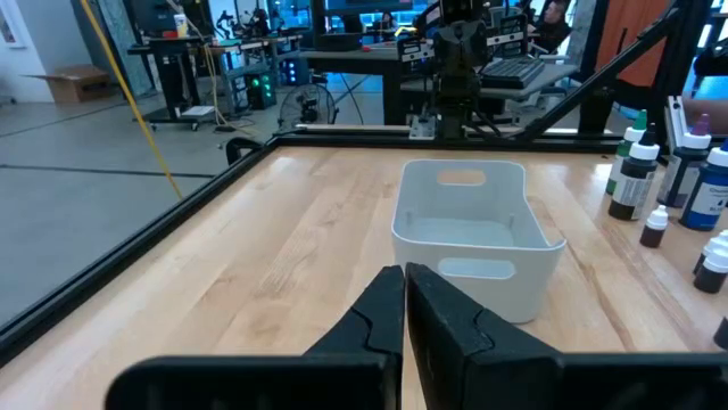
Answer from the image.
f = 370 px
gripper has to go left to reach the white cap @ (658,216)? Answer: No.
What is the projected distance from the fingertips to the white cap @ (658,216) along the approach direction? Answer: 28.5 centimetres.
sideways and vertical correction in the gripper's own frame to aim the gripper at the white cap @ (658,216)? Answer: Right by 31.5 centimetres; down by 9.3 centimetres.
